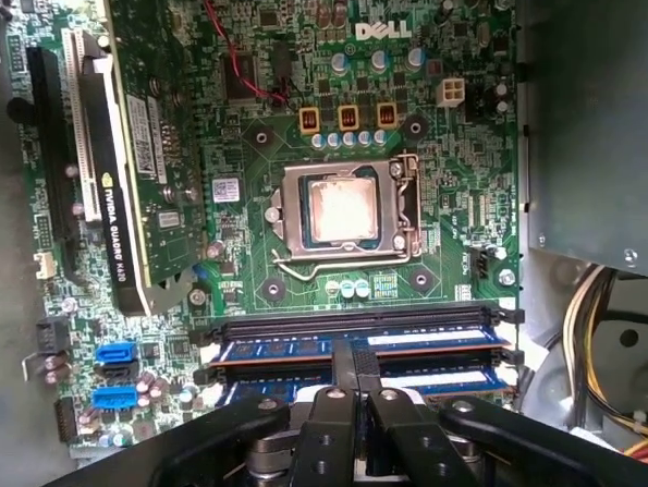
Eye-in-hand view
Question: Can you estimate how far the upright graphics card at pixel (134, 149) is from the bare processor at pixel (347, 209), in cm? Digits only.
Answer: 10.1

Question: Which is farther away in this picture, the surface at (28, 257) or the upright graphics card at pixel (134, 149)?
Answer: surface at (28, 257)

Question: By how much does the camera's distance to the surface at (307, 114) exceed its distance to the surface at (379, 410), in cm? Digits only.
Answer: 9.1

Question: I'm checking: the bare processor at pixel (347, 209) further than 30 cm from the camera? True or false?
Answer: False.

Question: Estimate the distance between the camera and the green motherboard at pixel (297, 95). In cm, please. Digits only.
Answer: 20.9

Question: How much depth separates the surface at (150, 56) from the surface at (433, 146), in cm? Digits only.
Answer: 5.0

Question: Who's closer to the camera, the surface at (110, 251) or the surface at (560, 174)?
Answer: surface at (110, 251)

